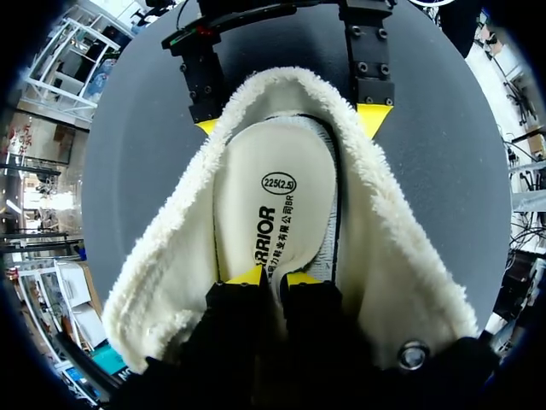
Prompt: I need to know which of the spot at pixel (190, 104) and the spot at pixel (410, 134) is farther from the camera.
Options: the spot at pixel (410, 134) | the spot at pixel (190, 104)
Response: the spot at pixel (190, 104)

Prompt: What's the distance from my viewpoint to the insole at (274, 196)?
Options: 89 millimetres | 45 millimetres
Response: 89 millimetres

Prompt: Please tell me the depth of the spot at pixel (216, 200) as seen from the camera.
Options: 257 millimetres | 89 millimetres | 151 millimetres | 436 millimetres
Response: 89 millimetres

Prompt: Is the spot at pixel (238, 117) farther from the camera than the spot at pixel (400, 107)?
Options: Yes | No
Response: No

Prompt: Depth estimate for the spot at pixel (314, 254), please.
Options: 91 millimetres | 186 millimetres
Response: 91 millimetres

Prompt: distance the spot at pixel (410, 134) and the insole at (274, 196)
Options: 108 millimetres | 53 millimetres
Response: 108 millimetres

Prompt: Judging from the image, how far is the spot at pixel (190, 104) from the spot at pixel (272, 190)?
Options: 70 millimetres | 40 millimetres | 215 millimetres | 122 millimetres
Response: 122 millimetres

Prompt: How far are the spot at pixel (216, 200) and the spot at pixel (314, 254) from each other?
Options: 6 millimetres | 58 millimetres | 13 millimetres | 28 millimetres
Response: 58 millimetres

